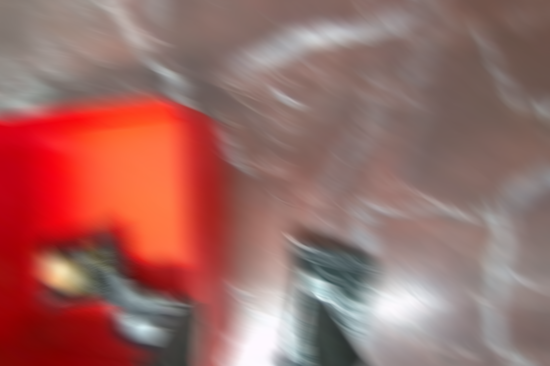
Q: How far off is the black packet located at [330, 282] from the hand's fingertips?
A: 10.1 centimeters
